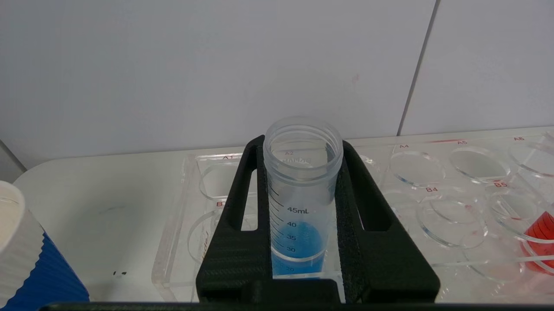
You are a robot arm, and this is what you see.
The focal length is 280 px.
In camera coordinates, pixel (x=525, y=63) has a depth of 260 millimeters.
The distance from the camera to pixel (x=222, y=135) is 293 millimeters.
Relative to the camera, pixel (x=100, y=205) sits at a depth of 260 millimeters.
Looking through the camera, pixel (x=398, y=137) is about 297 millimeters away.
The vector from pixel (x=214, y=52) to pixel (x=525, y=63) has a length of 288 millimeters.
The camera is separated from pixel (x=214, y=52) by 237 millimeters.
From the lens, pixel (x=420, y=127) is about 297 millimeters away.
